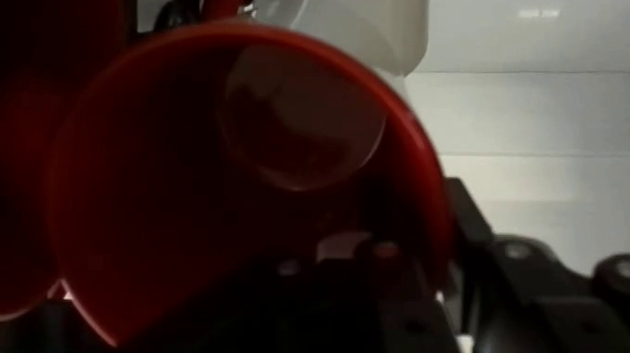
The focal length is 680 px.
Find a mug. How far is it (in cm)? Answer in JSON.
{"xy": [242, 150], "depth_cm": 22.7}
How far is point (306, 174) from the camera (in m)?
0.226
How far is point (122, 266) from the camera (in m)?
0.175
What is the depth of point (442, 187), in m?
0.138
